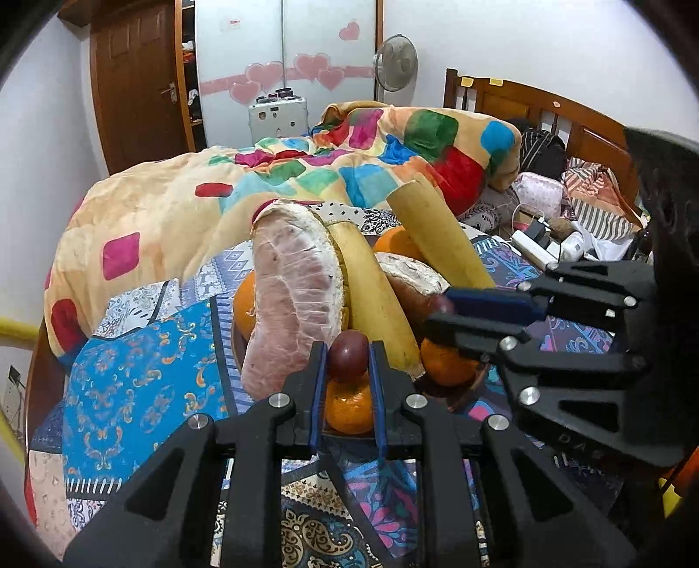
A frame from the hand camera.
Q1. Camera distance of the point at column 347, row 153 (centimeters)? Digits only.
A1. 60.8

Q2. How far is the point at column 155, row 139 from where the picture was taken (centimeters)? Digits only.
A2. 163.1

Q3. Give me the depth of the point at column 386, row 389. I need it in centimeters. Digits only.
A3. 8.7

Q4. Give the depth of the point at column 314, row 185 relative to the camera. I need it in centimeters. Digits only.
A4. 50.1

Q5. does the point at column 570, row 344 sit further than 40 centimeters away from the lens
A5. no

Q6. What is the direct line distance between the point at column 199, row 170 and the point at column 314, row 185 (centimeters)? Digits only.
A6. 36.2

